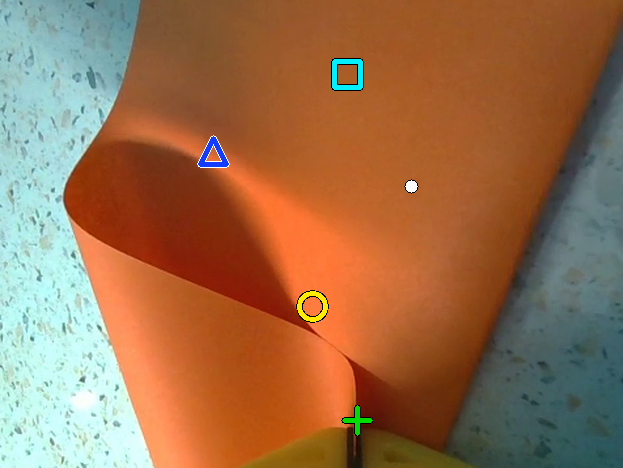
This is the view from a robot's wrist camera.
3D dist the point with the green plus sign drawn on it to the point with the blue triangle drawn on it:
5.7 centimeters
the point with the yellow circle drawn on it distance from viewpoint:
9.2 centimeters
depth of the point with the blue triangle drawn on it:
10.1 centimeters
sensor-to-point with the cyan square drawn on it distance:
8.3 centimeters
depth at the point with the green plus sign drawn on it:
8.9 centimeters
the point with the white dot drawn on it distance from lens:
7.9 centimeters
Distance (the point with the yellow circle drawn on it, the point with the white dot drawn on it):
2.8 centimeters
